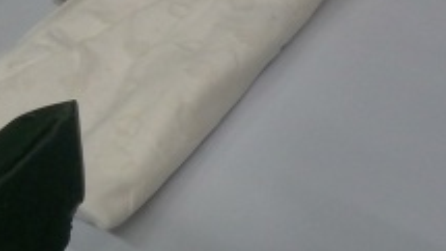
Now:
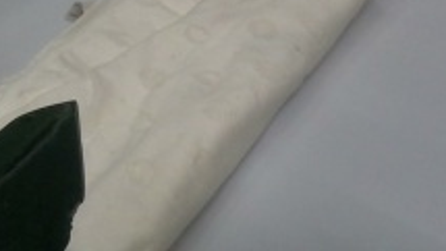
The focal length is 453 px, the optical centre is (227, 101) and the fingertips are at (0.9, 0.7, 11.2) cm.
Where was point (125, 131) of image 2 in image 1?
[112, 94]
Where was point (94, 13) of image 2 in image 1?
out of view
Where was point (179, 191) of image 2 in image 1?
[163, 140]
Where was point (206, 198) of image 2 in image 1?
[189, 148]
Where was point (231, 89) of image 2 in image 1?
[212, 52]
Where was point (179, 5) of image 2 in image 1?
out of view
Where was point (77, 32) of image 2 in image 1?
[65, 12]
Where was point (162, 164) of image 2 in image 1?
[147, 118]
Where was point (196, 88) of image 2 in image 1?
[178, 54]
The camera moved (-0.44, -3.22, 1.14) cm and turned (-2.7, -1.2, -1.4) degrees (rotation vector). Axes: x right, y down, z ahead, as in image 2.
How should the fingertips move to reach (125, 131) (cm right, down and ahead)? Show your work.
Match in image 1: (112, 94)
Lens distortion: small
Corrected for the turn = (112, 94) rotated by (2.7, 1.2, 1.4) degrees = (122, 70)
Shift in y = 70 − 131 = -61 px
Pixels from centre = 70 − 101 = -31 px
Depth = (focal length × move down − pixels from centre × move ahead) / shift = (453 × (-3.22) − (-31) × 1.14) / (-61) = (-1458.66 − (-35.34)) / (-61) = -1423.32 / (-61) = 23.3 cm
Right of the camera = (x − centre x) × depth / focal length = (125 − 227) × 23.3 / 453 = -5.2 cm
Down from the camera = (y − centre y) × depth / focal length = (131 − 101) × 23.3 / 453 = 1.5 cm
From the fingertips = (right, down, depth) − fingertips = (-5.2, 1.5, 23.3) − (0.9, 0.7, 11.2) = (-6.1, 0.8, 12.1) cm
If I closed now, would that point be between the fingertips? no
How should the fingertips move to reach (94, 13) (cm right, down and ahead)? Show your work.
Match in image 1: out of view, so can't triangulate
Depth by eye ≈ 30.5 cm
Right of the camera = (x − centre x) × depth / focal length = (94 − 227) × 30.5 / 453 = -9.0 cm
Down from the camera = (y − centre y) × depth / focal length = (13 − 101) × 30.5 / 453 = -5.9 cm
From the fingertips = (right, down, depth) − fingertips = (-9.0, -5.9, 30.5) − (0.9, 0.7, 11.2) = (-9.9, -6.6, 19.3) cm
If I closed now, would that point be between the fingertips? no
